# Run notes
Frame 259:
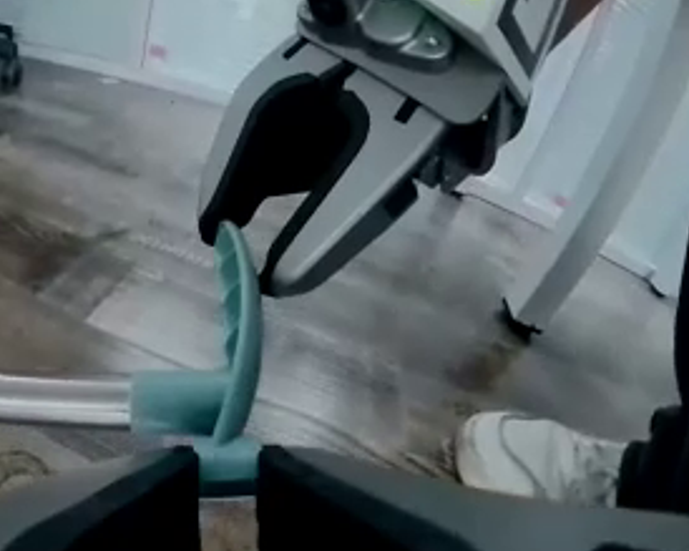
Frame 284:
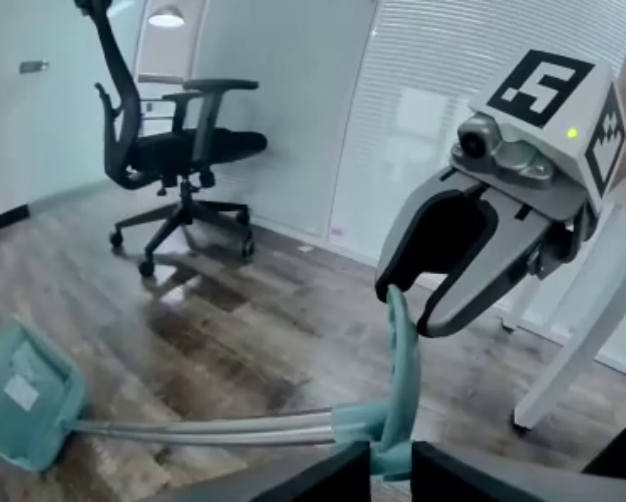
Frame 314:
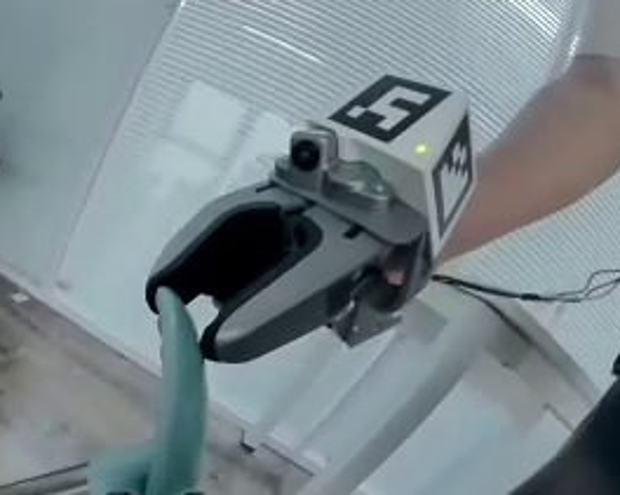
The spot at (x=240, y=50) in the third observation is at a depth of 42.5 inches.
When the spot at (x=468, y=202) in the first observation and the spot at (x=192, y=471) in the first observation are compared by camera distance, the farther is the spot at (x=468, y=202) in the first observation.
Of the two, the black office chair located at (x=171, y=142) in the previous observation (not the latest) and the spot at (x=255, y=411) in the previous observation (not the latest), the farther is the black office chair located at (x=171, y=142) in the previous observation (not the latest).
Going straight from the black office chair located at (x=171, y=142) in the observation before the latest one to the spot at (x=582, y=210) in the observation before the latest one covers 43.3 inches.
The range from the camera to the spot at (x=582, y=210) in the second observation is 3.7 inches.
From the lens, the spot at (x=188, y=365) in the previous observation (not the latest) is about 22.8 inches away.
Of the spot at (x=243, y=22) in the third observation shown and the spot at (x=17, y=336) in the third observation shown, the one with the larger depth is the spot at (x=243, y=22) in the third observation shown.
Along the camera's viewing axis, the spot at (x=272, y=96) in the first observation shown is 6.8 inches out.
